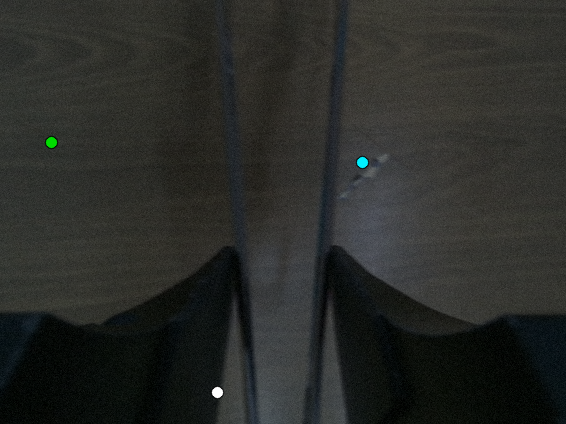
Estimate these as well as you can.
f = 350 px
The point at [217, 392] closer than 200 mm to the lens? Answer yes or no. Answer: yes
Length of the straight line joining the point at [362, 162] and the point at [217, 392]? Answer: 146 mm
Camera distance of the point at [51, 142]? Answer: 186 mm
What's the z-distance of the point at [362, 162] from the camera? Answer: 205 mm
